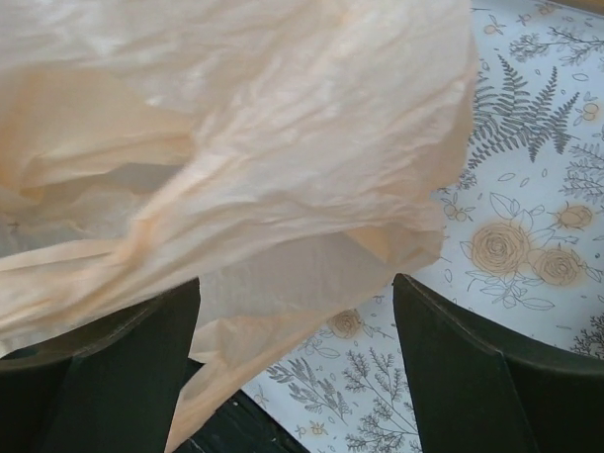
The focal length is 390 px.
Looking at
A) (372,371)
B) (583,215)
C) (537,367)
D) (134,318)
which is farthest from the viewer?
(372,371)

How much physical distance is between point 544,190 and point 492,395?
10.85 inches

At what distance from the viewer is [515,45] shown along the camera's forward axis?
1.060 feet

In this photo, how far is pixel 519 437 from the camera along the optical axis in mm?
65

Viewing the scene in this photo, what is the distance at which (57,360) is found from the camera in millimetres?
67

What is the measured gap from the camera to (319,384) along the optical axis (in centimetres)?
34.5

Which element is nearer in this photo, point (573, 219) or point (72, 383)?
point (72, 383)

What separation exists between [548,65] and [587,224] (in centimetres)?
13.0

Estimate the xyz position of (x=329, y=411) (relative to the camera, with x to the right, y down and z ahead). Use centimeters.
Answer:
(2.4, 16.3, 33.7)

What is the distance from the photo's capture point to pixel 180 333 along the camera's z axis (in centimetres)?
12.5

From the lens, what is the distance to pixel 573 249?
28.3cm

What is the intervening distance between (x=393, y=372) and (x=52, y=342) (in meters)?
0.291

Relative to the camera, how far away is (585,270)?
0.278 meters

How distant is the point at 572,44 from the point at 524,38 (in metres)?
0.035

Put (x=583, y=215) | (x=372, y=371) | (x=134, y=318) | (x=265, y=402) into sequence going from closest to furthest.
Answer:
(x=134, y=318) → (x=583, y=215) → (x=372, y=371) → (x=265, y=402)

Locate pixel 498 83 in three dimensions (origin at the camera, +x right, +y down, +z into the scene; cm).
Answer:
(16.4, -11.9, 32.4)

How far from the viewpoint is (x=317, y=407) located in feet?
1.122

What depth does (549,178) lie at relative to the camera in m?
0.297

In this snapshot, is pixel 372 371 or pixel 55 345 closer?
pixel 55 345

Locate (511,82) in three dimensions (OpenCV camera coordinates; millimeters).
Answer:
(172, -118, 319)

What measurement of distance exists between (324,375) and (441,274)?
0.444ft

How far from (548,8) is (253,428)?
448 mm

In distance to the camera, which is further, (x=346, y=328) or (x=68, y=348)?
(x=346, y=328)
